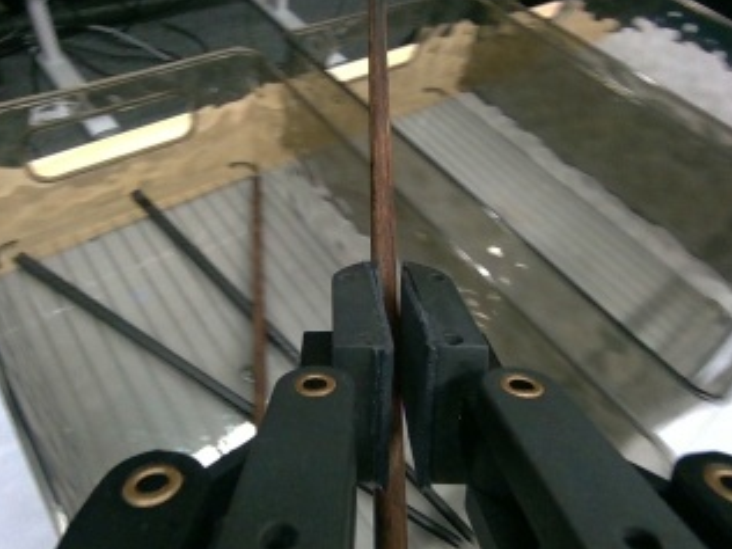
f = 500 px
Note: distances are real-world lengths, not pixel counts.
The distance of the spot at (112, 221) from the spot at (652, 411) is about 26.9cm.
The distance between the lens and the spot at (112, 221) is 26.7cm.
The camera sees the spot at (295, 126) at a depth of 26.2cm.
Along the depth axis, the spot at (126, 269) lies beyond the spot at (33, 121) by 3.7cm.
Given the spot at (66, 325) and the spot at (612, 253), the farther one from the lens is the spot at (612, 253).
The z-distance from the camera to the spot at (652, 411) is 19.2cm.
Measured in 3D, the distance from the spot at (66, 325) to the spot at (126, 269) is 3.9cm.
